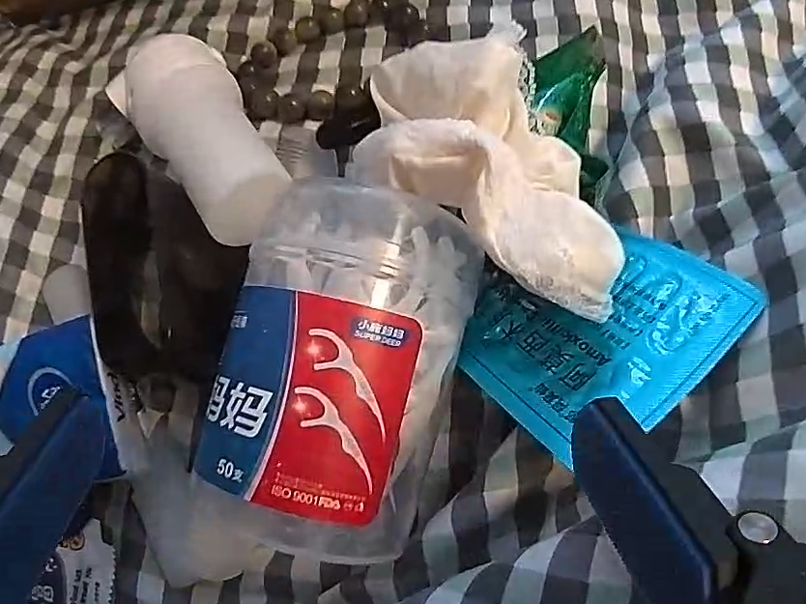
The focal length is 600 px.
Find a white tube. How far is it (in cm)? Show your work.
Pixel: (177, 88)
Edges: (169, 163), (243, 108)
Size in the image = sqrt((243 - 169)**2 + (163 - 108)**2) = 92 px
Physical size ~ 3.1 cm
Distance = focal length * physical size / size in the image = 600 * 3.1 / 92 = 20.2 cm
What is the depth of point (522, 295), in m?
0.165
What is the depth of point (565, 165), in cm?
14.2
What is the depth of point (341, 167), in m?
0.218
